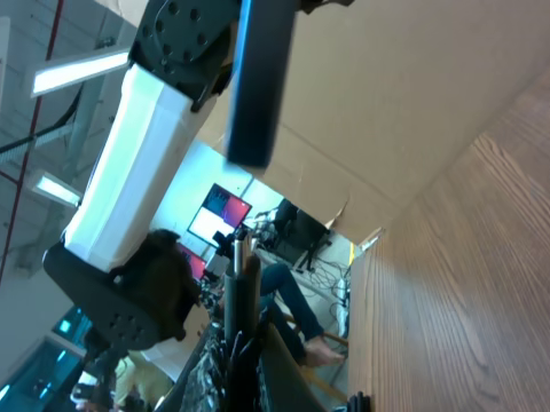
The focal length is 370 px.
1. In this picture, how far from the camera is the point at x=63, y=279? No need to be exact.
roughly 318 mm
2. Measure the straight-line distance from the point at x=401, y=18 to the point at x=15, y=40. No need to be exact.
roughly 3271 mm
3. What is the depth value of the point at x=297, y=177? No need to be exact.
roughly 1072 mm
